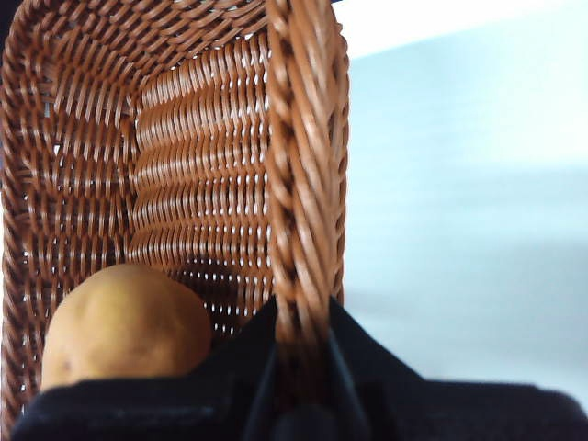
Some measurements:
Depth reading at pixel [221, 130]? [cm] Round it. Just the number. 21
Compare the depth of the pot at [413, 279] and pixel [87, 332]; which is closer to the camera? not in view
